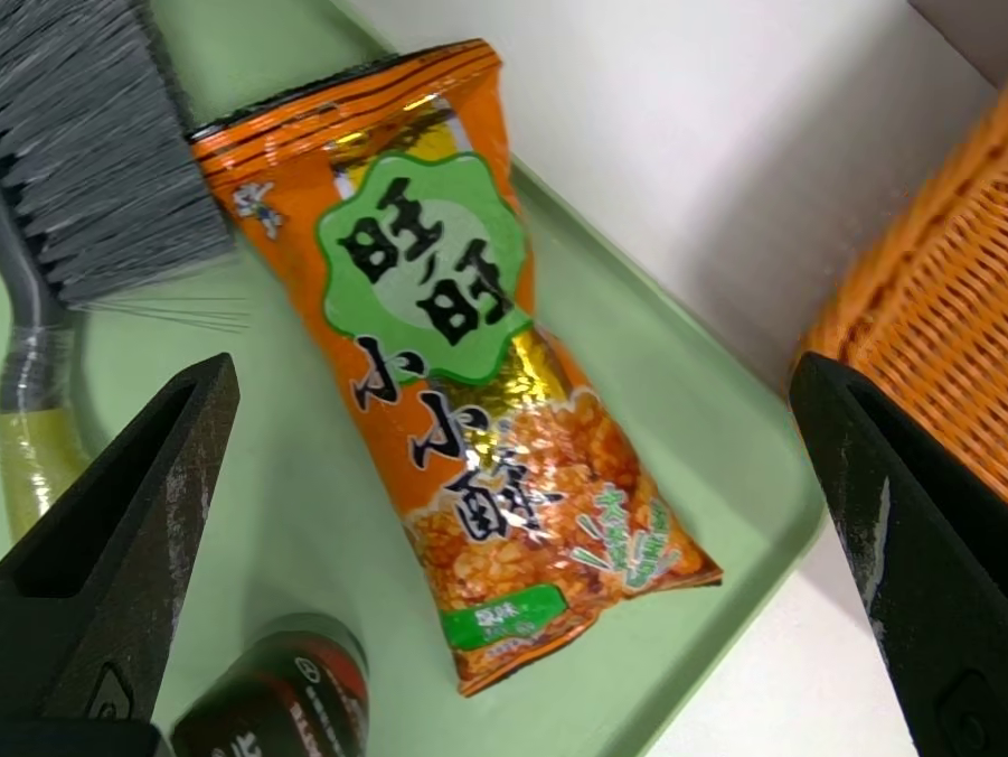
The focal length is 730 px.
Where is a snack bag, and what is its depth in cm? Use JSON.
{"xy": [356, 166], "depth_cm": 22.6}
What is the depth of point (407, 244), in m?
0.22
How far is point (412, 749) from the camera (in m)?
0.27
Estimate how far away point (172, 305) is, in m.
0.27
